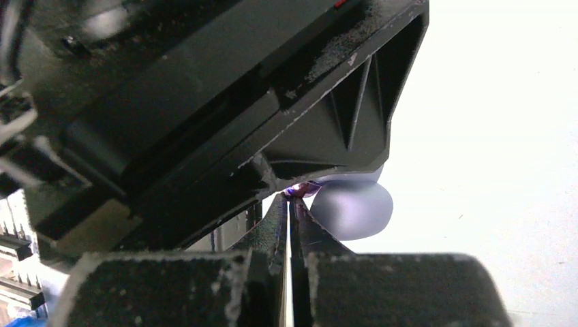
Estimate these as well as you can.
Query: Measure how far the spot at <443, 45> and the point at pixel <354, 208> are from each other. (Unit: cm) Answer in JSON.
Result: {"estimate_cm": 24.6}
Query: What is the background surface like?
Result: A plain white surface
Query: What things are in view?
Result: A large black plastic part, dark gripper fingers and a smooth pale purple rounded object are in view.
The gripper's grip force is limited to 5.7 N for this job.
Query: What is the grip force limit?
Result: The grip force limit is 5.7 N.
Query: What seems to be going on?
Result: The gripper seems to be reaching toward or holding a purple object, though the exact task isn't clear.
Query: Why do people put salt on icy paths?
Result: To melt the ice
